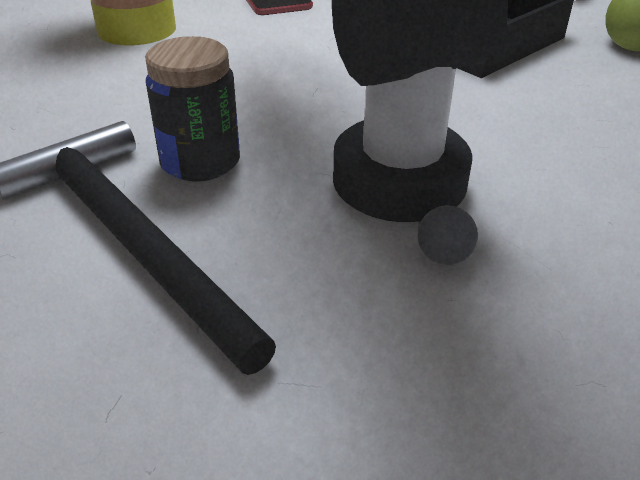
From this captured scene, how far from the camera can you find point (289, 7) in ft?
2.631

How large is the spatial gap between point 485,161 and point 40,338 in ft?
1.193

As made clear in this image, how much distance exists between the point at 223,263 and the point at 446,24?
0.211m

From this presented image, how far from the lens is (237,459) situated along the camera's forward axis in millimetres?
339

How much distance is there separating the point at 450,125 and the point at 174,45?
25.1 centimetres

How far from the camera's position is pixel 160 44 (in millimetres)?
498

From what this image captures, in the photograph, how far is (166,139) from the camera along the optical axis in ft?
1.655

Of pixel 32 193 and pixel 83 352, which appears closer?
pixel 83 352

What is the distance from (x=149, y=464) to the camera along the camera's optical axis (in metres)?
0.337

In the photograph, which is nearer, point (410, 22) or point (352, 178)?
point (410, 22)

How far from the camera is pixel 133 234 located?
0.441 m

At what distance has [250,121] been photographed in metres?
0.603

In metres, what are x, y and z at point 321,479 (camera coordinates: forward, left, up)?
(0.331, -0.001, -0.119)

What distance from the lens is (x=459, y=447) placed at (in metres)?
0.345

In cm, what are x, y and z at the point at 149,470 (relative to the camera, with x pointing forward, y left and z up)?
(33.4, 8.5, -11.5)

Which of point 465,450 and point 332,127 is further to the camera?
point 332,127

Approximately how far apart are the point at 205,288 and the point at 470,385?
163mm
